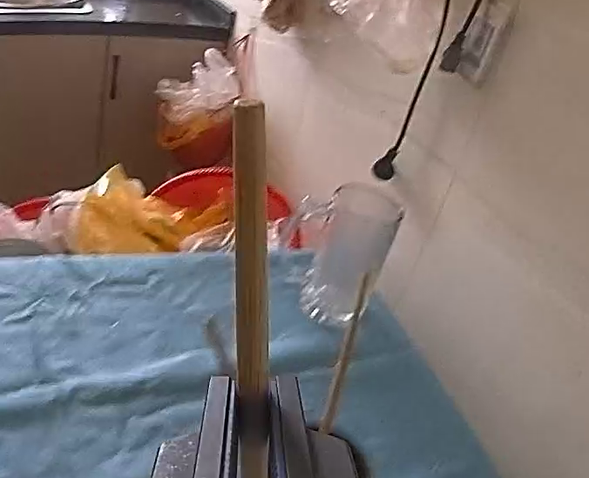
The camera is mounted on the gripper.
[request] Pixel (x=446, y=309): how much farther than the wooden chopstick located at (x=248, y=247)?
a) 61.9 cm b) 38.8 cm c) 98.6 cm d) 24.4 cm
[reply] a) 61.9 cm
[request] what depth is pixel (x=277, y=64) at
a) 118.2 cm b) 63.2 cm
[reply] a) 118.2 cm
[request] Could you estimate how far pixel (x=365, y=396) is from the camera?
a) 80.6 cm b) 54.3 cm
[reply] b) 54.3 cm
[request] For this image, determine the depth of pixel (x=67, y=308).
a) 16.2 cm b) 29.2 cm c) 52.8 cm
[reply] c) 52.8 cm
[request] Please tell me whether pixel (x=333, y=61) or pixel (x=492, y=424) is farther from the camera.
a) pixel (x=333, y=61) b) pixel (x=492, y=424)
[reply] a) pixel (x=333, y=61)
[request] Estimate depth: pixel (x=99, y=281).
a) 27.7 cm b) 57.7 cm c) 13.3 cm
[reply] b) 57.7 cm
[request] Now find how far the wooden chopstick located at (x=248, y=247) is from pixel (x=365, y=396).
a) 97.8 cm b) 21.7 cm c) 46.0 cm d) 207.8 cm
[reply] c) 46.0 cm
